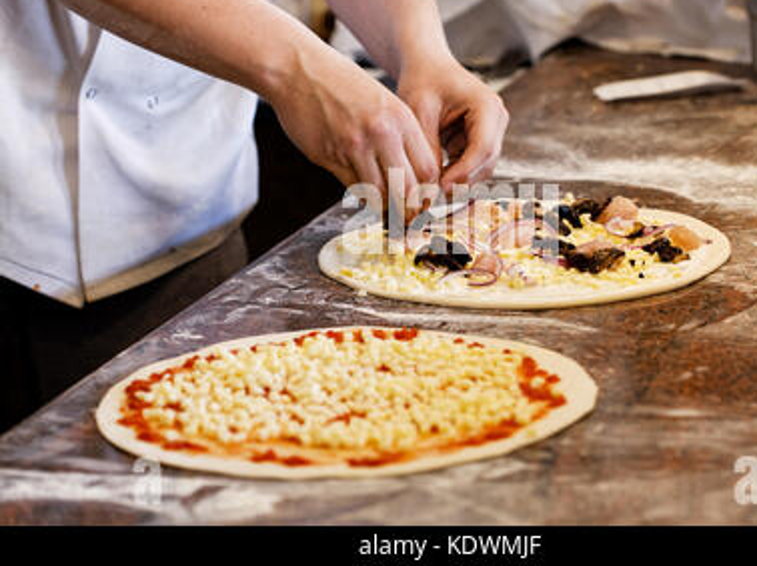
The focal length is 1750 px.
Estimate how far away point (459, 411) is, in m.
1.08
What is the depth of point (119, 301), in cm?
140.7
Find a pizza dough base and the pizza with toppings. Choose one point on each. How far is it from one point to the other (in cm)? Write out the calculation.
Pizza dough base: at (465, 455), depth ~ 103.2 cm
Pizza with toppings: at (345, 403), depth ~ 110.0 cm
Gap in the image plane ~ 7.9 cm
Depth gap = 110.0 - 103.2 = 6.8 cm
Total distance = sqrt(gap in the image plane**2 + depth gap**2) = sqrt(7.9**2 + 6.8**2) = 10.4 cm
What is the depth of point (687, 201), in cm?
149.2
